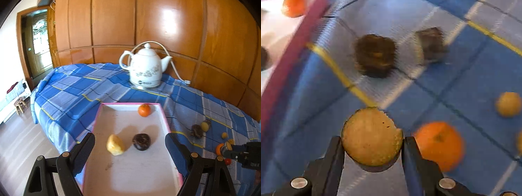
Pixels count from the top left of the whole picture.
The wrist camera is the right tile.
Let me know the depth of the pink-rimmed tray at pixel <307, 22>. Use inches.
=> 10.8 in from the camera.
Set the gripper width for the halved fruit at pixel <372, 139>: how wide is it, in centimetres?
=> 3.5 cm, roughly.
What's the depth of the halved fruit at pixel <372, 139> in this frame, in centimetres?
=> Somewhere near 10.8 cm.
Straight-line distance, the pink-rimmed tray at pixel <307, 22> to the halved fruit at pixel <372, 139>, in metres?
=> Roughly 0.220 m.
